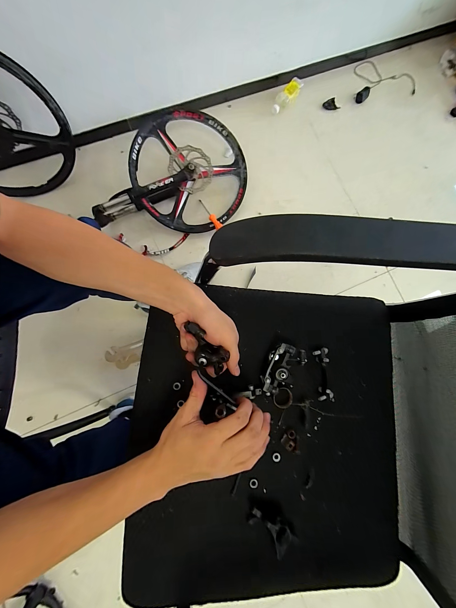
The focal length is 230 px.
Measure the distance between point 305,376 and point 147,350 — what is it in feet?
0.89

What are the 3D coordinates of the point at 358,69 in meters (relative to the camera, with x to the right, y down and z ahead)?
(0.587, -1.053, 1.024)

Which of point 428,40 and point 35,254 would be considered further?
point 428,40

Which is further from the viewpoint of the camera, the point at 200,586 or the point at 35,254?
the point at 200,586

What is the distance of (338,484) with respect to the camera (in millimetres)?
382

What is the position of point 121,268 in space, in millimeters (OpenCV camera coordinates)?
(-132, -45, 293)

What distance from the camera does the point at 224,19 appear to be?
696 millimetres

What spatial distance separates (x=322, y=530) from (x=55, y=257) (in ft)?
1.80

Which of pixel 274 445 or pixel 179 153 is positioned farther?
pixel 179 153

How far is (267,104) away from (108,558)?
1718mm

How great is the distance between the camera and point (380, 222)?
0.728 ft

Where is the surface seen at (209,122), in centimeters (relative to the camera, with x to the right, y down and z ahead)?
(-6.6, -64.1, 81.9)

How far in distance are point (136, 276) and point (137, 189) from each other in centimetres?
59.0

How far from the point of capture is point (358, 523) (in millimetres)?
372

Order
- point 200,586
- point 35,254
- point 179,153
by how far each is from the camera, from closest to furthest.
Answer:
point 35,254, point 200,586, point 179,153

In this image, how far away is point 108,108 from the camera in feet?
2.66

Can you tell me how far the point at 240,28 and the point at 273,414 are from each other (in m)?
1.20

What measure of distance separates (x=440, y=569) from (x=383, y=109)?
1.51 m

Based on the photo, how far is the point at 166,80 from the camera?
2.527ft

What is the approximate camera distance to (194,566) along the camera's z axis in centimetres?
36.1

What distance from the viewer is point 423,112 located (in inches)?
41.31

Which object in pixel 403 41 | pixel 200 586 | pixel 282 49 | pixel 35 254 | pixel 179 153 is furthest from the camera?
pixel 403 41

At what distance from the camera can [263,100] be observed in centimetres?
97.3
